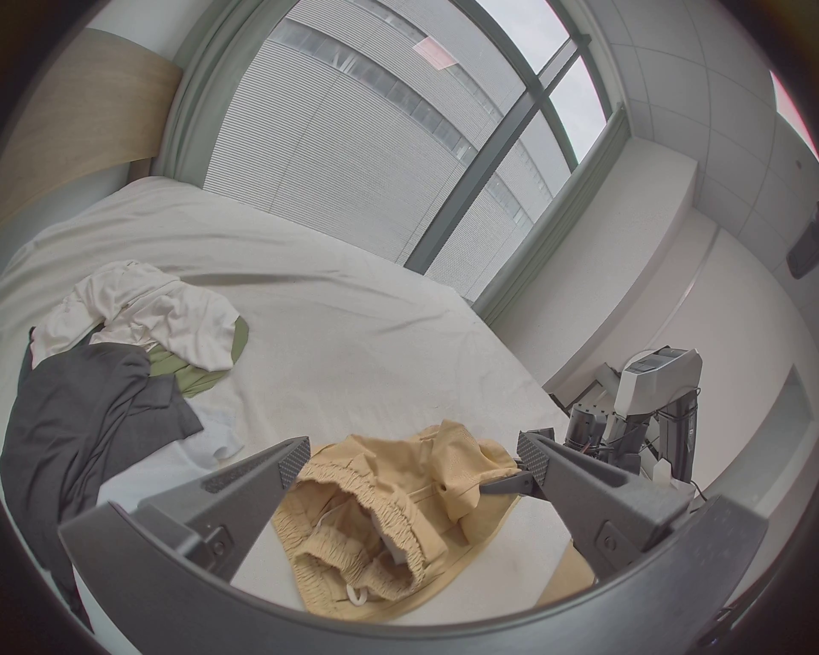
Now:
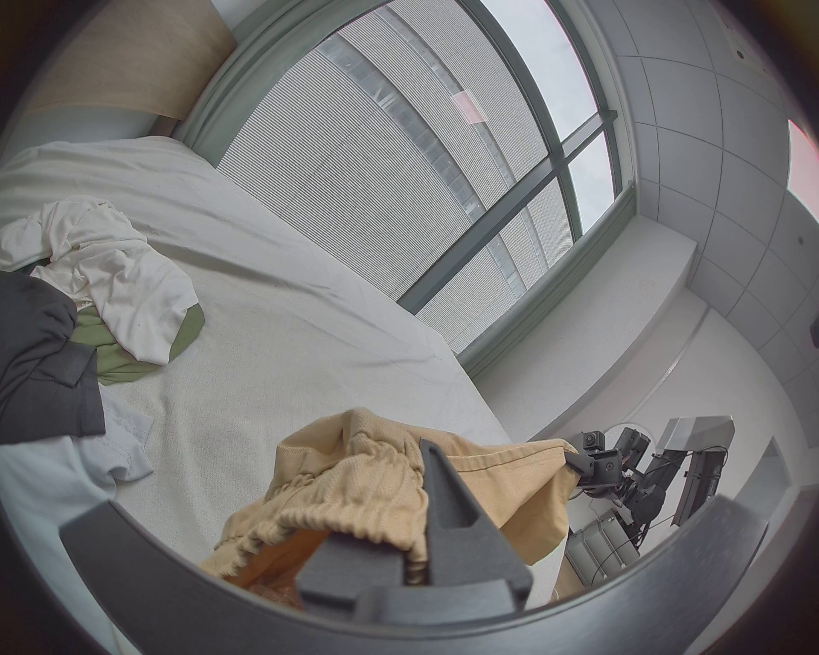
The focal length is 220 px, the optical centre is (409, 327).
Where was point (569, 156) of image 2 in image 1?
[548, 87]
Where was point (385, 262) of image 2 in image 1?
[384, 230]
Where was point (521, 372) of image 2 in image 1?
[536, 311]
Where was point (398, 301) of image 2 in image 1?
[406, 263]
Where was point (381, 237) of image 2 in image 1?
[374, 208]
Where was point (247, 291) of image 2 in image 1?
[272, 294]
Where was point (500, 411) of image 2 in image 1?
[521, 352]
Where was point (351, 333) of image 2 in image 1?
[367, 306]
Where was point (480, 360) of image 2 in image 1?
[497, 305]
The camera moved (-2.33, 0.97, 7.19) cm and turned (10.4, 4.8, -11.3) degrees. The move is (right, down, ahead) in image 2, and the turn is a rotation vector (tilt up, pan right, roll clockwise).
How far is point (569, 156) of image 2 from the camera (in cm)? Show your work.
Same point in image 1: (548, 87)
Lens distortion: too large to triangulate
Depth by eye ~ 113.0 cm
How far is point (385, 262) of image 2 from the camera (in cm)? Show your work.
Same point in image 1: (384, 230)
Lens distortion: small
With the camera's turn undone = (384, 230) rotated by (-10.4, -4.8, 11.3) degrees = (382, 269)
Shift in y = 269 - 262 = 7 px, too small to triangulate
Depth by eye ~ 132.0 cm
